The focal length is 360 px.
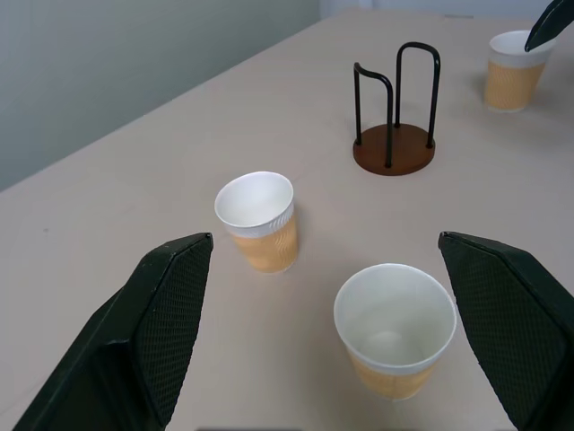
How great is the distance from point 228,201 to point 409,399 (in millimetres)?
224

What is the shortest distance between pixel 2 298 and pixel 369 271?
42.9 centimetres

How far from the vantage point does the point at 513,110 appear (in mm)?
462

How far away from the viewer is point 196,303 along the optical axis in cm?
9.0

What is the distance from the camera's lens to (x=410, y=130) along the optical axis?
470 millimetres

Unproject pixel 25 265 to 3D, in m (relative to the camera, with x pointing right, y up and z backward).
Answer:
(-0.330, -0.061, -0.440)

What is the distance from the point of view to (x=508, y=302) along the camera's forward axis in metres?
0.07

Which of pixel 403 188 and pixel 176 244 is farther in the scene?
pixel 403 188

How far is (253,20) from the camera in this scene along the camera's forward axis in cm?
90.3

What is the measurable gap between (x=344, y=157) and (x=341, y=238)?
13.8 centimetres

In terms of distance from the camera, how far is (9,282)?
424 millimetres

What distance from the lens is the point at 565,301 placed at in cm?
6.3

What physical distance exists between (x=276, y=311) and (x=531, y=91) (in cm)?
42.4

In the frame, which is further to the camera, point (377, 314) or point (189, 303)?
point (377, 314)

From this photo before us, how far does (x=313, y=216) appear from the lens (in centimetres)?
40.5

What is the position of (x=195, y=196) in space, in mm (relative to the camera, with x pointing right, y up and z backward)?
(-120, 27, -467)

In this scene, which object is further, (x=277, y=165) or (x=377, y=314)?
(x=277, y=165)

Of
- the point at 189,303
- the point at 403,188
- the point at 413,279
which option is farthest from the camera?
the point at 403,188

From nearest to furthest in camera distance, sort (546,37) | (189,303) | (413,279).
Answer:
(189,303) → (413,279) → (546,37)

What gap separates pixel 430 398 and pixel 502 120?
1.225 ft

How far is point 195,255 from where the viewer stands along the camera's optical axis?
0.293 feet

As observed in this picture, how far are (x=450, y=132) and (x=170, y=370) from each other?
0.48 meters

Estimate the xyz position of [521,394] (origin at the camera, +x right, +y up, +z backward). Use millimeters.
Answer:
(46, -35, -68)
